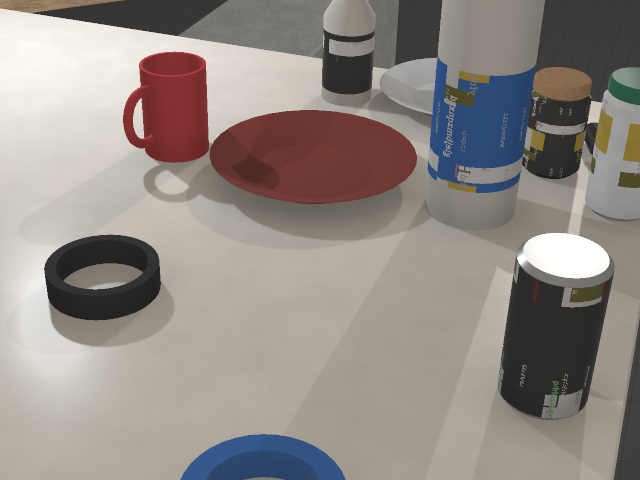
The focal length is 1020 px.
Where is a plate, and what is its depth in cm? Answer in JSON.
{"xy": [313, 156], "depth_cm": 107.6}
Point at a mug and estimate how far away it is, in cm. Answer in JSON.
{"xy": [171, 107], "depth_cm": 103.2}
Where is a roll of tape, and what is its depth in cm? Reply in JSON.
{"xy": [108, 298], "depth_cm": 81.6}
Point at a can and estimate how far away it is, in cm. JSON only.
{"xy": [554, 324], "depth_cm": 68.8}
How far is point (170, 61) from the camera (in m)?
1.074
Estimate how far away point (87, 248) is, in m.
0.883
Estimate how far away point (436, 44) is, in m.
3.478
